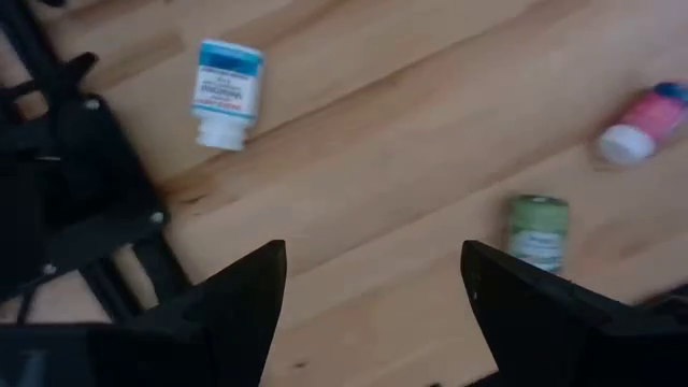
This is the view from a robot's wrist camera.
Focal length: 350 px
Measured from the camera, the farther of pixel column 668, row 146 and pixel column 520, row 267 is pixel column 668, row 146.
Of pixel column 111, row 153 and pixel column 443, row 245, the lower depth value goes to pixel column 111, row 153.
Pixel column 411, row 225 sits 13.6 inches from the camera.
Pixel column 613, row 82 appears at a camera distance of 13.2 inches.
From pixel column 443, row 245 to pixel column 411, row 225 it is 1.6 inches.
In camera coordinates, pixel column 233, row 30 has a depth of 12.0 inches.
